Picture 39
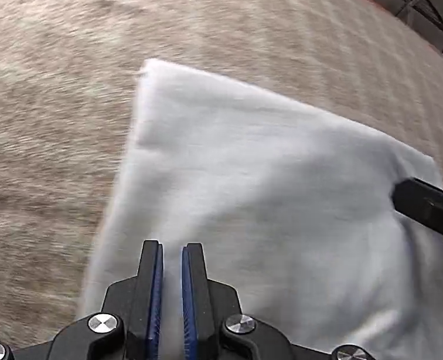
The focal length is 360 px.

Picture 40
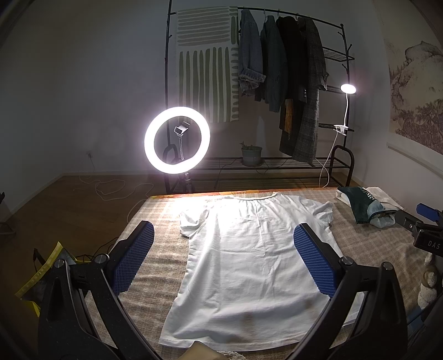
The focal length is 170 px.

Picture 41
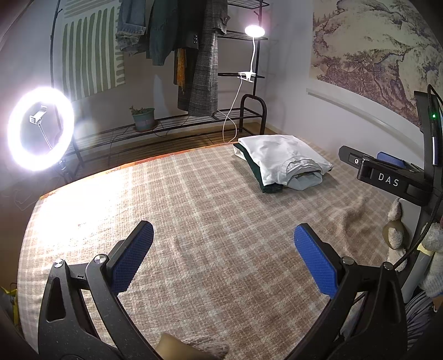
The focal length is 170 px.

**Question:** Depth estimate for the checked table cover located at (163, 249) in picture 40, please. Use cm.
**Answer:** 41.3 cm.

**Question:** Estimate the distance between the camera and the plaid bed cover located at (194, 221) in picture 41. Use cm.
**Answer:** 34.3 cm.

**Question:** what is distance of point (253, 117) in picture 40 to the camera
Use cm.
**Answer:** 148.2 cm.

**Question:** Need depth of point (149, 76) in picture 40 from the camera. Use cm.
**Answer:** 131.9 cm.

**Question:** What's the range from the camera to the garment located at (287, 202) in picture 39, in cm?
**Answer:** 17.3 cm.

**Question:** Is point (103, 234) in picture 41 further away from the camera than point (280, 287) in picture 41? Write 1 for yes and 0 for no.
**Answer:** 1

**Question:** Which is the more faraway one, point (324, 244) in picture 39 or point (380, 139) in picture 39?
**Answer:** Point (380, 139) in picture 39.

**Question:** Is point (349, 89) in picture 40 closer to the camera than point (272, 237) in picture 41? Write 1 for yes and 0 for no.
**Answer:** 0

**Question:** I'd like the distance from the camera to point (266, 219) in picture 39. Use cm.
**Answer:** 16.3 cm.

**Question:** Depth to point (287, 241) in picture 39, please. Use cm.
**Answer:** 16.3 cm.

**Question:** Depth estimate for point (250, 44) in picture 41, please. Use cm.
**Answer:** 127.6 cm.

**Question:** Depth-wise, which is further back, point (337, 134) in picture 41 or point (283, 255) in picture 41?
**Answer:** Point (337, 134) in picture 41.

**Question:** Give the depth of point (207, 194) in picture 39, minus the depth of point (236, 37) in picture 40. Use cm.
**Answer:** -69.4 cm.

